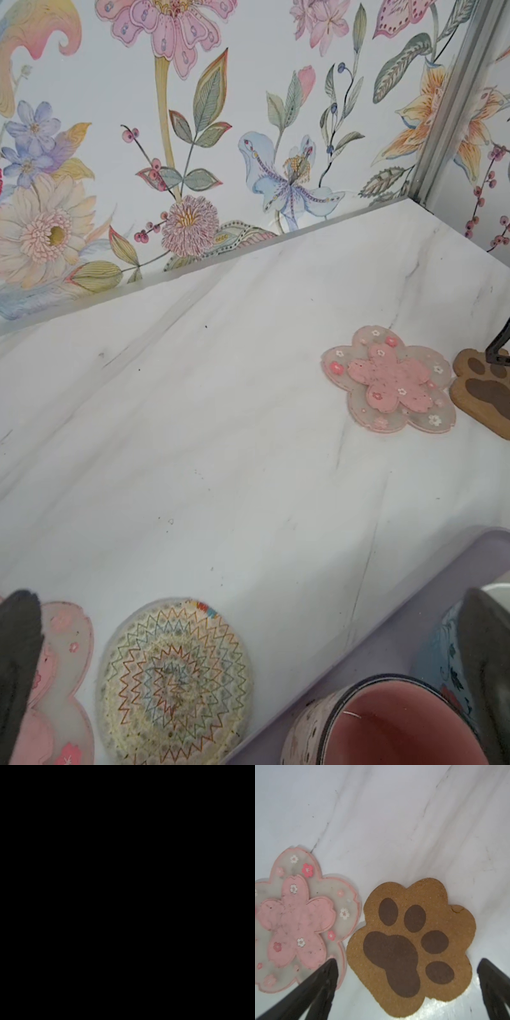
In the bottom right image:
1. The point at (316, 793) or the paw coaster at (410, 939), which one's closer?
The nearer one is the paw coaster at (410, 939).
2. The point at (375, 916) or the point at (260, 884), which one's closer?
The nearer one is the point at (375, 916).
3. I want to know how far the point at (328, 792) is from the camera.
That's 16.6 cm.
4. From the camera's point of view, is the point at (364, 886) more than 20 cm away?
no
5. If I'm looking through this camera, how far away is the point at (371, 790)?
Depth: 14.9 cm.
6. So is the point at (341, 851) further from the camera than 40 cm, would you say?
no
